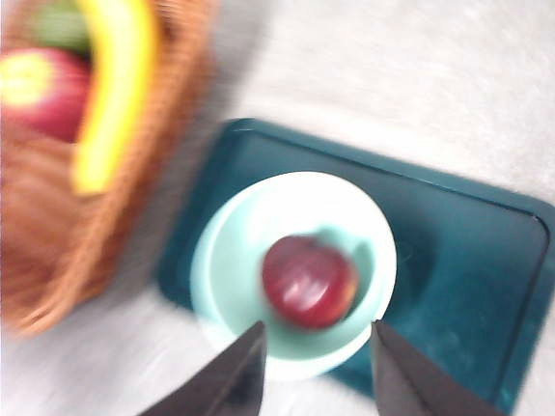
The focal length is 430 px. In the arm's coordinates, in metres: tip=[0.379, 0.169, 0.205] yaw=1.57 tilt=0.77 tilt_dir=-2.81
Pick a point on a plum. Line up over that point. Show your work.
Plum: at (309, 280)
Spot straight below the gripper: (397, 364)
Offset right in the picture: about -0.040 m
Offset up in the picture: about 0.043 m
Picture right, in the arm's axes = (cos(yaw), sin(yaw)) = (cos(1.57), sin(1.57)) = (0.001, 1.000)
Picture up, in the arm's axes = (-sin(yaw), cos(yaw)) = (-1.000, 0.001)
Move = offset right * picture right + offset up * picture up = -0.040 * (0.001, 1.000) + 0.043 * (-1.000, 0.001) = (-0.043, -0.040) m
Target = tip + move = (0.379, 0.169) + (-0.043, -0.040) = (0.336, 0.129) m
Length of the move = sqrt((-0.043)^2 + (-0.040)^2) = 0.059 m
Lined up before the move (within 0.02 m)? 0.059 >= 0.02, so no
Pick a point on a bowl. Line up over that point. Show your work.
Bowl: at (222, 261)
Spot straight below the gripper: (397, 364)
Offset right in the picture: about -0.103 m
Offset up in the picture: about 0.062 m
Picture right, in the arm's axes = (cos(yaw), sin(yaw)) = (cos(1.57), sin(1.57)) = (0.001, 1.000)
Picture up, in the arm's axes = (-sin(yaw), cos(yaw)) = (-1.000, 0.001)
Move = offset right * picture right + offset up * picture up = -0.103 * (0.001, 1.000) + 0.062 * (-1.000, 0.001) = (-0.062, -0.103) m
Target = tip + move = (0.379, 0.169) + (-0.062, -0.103) = (0.317, 0.066) m
Length of the move = sqrt((-0.062)^2 + (-0.103)^2) = 0.120 m
Lined up before the move (within 0.02 m)? 0.120 >= 0.02, so no
